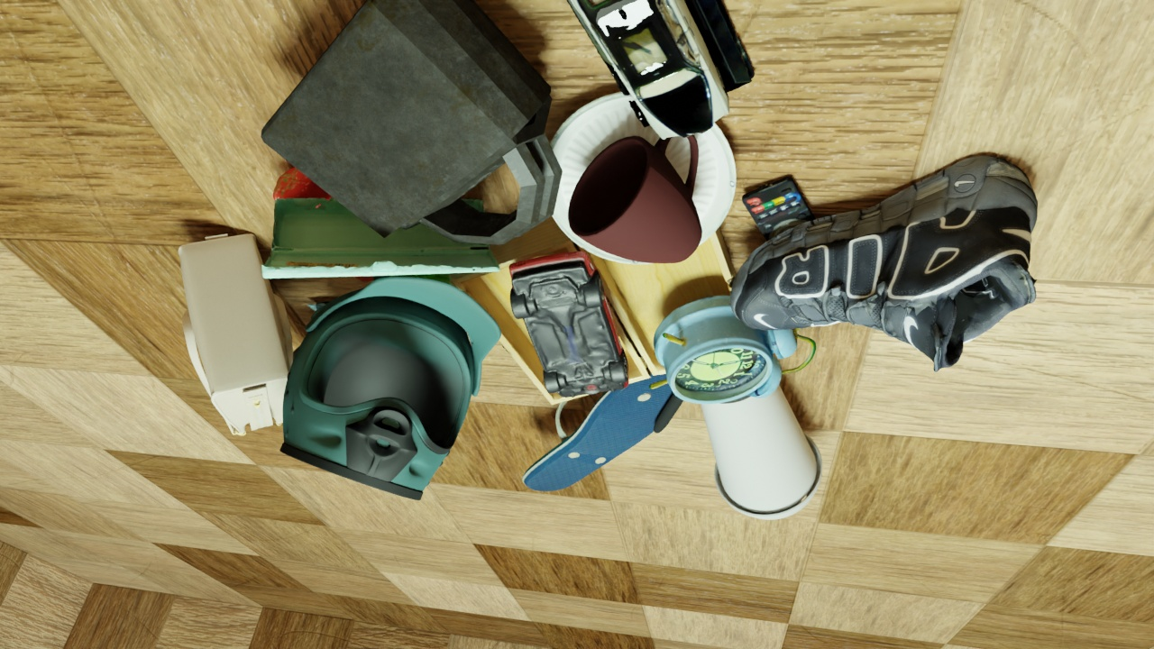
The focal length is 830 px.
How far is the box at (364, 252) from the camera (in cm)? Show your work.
Opposite edges: (262, 264), (499, 266)
Physical size parallel to the image plane ≈ 20.3 cm
Apparent size = √((499 - 262)² + (266 - 264)²) = 237 px
Distance from the camera = focal length × physical size / apparent size = 830 × 20.3 / 237 = 71.1 cm
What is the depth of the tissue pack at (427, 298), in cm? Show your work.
Opposite edges: (377, 279), (479, 338)
Physical size parallel to the image plane ≈ 12.6 cm
Apparent size = √((479 - 377)² + (338 - 279)²) = 118 px
Distance from the camera = focal length × physical size / apparent size = 830 × 12.6 / 118 = 88.6 cm
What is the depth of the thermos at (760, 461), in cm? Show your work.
Opposite edges: (750, 397), (779, 519)
Physical size parallel to the image plane ≈ 14.6 cm
Apparent size = √((779 - 750)² + (519 - 397)²) = 125 px
Distance from the camera = focal length × physical size / apparent size = 830 × 14.6 / 125 = 96.9 cm
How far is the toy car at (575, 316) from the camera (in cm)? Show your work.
Opposite edges: (546, 256), (586, 395)
Physical size parallel to the image plane ≈ 13.6 cm
Apparent size = √((586 - 546)² + (395 - 256)²) = 145 px
Distance from the camera = focal length × physical size / apparent size = 830 × 13.6 / 145 = 77.8 cm
